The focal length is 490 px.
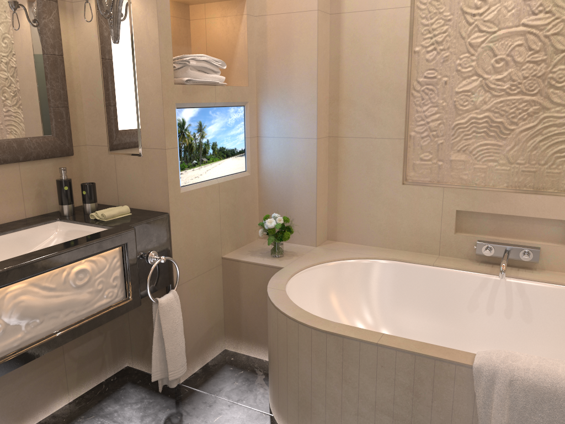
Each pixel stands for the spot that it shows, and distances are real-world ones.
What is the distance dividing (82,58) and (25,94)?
1.11 feet

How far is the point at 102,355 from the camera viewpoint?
2.39 m

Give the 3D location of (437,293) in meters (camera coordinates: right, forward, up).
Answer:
(0.76, 2.41, -0.40)

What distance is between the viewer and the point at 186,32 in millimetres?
2720

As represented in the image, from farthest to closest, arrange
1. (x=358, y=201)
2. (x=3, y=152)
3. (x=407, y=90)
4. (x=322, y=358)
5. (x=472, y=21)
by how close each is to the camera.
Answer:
(x=358, y=201) → (x=407, y=90) → (x=472, y=21) → (x=3, y=152) → (x=322, y=358)

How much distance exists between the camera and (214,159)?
2.47 meters

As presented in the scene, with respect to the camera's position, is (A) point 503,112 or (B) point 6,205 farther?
(A) point 503,112

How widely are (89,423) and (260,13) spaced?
2145 millimetres

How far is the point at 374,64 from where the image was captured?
8.27 feet

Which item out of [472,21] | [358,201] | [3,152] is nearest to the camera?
[3,152]

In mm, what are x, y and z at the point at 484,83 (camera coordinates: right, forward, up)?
(958, 2325, 610)

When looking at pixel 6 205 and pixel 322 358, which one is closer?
pixel 322 358

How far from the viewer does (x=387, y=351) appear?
1.65 metres

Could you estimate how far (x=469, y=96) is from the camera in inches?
93.1

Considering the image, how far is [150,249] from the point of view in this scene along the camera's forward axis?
6.87 feet

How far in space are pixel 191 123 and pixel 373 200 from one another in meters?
1.06

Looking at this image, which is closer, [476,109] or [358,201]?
[476,109]

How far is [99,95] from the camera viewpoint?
2244 mm

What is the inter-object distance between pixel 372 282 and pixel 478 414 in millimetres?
1070

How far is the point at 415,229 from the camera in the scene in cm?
260

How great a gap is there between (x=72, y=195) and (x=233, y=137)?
33.9 inches

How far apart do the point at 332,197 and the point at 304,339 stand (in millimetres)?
1131

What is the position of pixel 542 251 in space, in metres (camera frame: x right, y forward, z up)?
(1.24, 2.33, -0.19)
